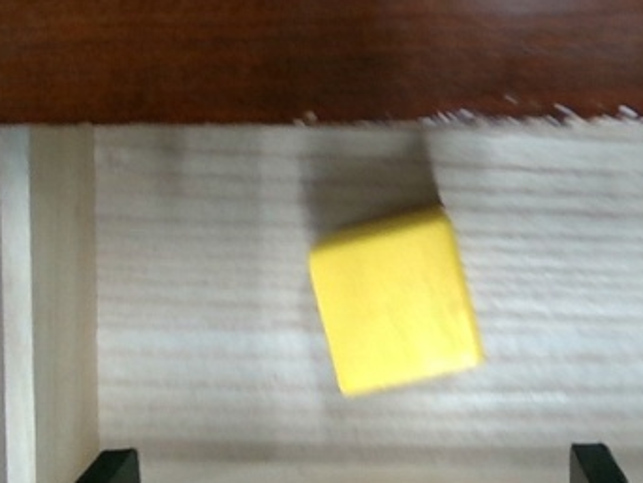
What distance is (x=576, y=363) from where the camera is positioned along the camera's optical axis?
0.283 m

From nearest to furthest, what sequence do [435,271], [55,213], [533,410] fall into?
1. [435,271]
2. [55,213]
3. [533,410]

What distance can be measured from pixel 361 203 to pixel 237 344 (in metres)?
0.075

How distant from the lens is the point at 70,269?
27.7 cm

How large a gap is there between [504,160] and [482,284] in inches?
1.95

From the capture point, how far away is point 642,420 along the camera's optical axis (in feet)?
0.926

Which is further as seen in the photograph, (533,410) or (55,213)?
(533,410)

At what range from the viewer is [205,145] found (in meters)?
0.288

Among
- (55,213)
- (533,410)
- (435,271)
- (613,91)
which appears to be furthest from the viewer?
(533,410)

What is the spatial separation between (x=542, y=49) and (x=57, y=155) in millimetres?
171

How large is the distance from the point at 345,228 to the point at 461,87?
107 mm

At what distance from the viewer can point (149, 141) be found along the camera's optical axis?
29.0cm

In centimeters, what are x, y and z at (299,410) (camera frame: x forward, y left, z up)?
(29.7, 0.8, -6.7)

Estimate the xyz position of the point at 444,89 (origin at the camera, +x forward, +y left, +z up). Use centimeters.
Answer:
(19.0, -3.3, 4.1)

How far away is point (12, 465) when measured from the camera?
0.255m

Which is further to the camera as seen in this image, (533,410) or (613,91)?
(533,410)

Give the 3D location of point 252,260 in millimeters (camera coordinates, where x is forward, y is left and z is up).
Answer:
(292, 26, -7)

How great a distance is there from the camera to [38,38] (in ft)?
0.665

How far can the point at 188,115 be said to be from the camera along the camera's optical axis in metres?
0.200

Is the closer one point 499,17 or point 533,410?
point 499,17

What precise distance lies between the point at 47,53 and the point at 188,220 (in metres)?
0.102

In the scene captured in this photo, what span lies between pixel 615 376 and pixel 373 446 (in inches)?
3.96

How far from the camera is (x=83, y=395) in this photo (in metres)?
0.290
